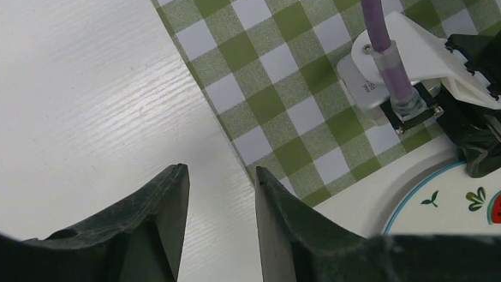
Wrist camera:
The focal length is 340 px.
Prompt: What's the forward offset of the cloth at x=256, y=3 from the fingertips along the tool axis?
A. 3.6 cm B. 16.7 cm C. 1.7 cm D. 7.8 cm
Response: B. 16.7 cm

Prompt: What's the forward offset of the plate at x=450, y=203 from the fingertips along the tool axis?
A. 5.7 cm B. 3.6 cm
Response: A. 5.7 cm

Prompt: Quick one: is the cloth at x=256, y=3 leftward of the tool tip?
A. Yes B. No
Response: B. No

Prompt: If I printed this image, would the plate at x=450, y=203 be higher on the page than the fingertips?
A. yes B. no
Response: B. no

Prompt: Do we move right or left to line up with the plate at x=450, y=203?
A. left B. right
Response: B. right

